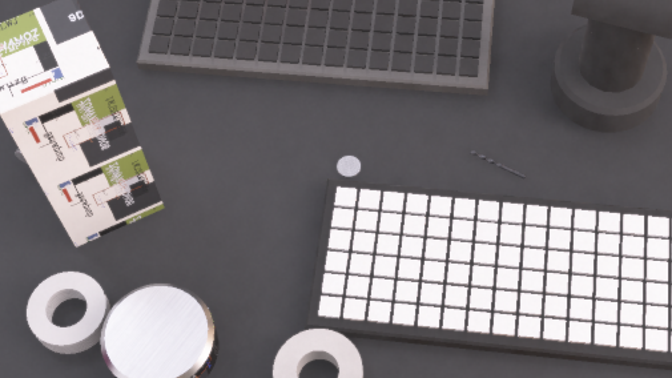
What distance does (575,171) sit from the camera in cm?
97.9

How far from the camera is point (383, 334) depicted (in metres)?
0.907

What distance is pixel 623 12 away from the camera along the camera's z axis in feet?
2.844

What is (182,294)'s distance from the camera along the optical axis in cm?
90.6

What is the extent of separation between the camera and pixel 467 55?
101.6cm

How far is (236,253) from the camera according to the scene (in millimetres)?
959

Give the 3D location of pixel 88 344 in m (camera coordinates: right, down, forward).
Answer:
(-0.190, 0.119, 0.921)

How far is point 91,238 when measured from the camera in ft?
3.174

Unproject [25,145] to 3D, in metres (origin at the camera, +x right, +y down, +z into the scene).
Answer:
(-0.212, -0.029, 0.827)

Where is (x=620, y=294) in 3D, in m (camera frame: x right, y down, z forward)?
(0.218, 0.081, 0.911)

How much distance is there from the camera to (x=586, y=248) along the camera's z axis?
0.927 metres

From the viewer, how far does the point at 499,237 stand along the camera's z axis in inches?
36.95
